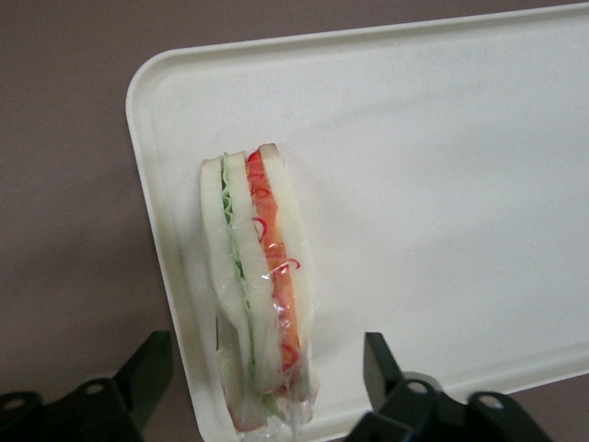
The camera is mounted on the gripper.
Input: 13 cm — is the tray at pixel (442, 184) closer than that to the camera?
a: No
b: Yes
Output: a
Input: Tell me if the surface at (539, 401) is beyond 22 cm from the camera.
a: Yes
b: No
Output: a
Input: I need to know which is nearer the camera, the surface at (273, 346) or the surface at (567, 240).
a: the surface at (273, 346)
b: the surface at (567, 240)
Output: a
Input: Which lies at the greater depth: the surface at (254, 215) or the surface at (516, 132)?
a: the surface at (516, 132)
b: the surface at (254, 215)
Output: a
Input: Report the depth value at the surface at (485, 389).
a: 27.6 cm
b: 14.7 cm
Output: a
Input: Measure the tray at pixel (442, 184) to the surface at (539, 401), straight line.
a: 29.6 cm
b: 19.9 cm
c: 44.2 cm
Output: b
